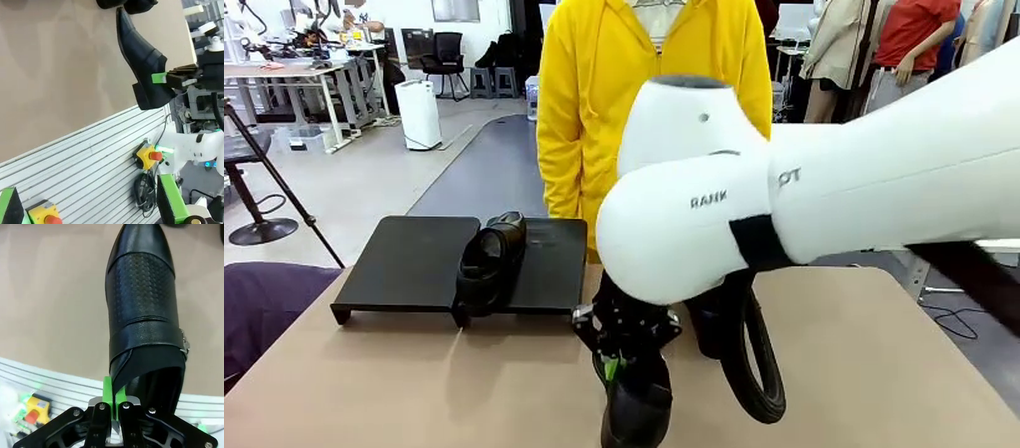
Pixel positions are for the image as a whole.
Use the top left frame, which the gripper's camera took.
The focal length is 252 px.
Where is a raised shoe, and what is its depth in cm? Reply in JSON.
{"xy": [140, 55], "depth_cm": 59.0}
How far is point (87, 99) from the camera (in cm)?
65.1
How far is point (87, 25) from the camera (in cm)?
65.2
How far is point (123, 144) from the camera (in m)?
0.948
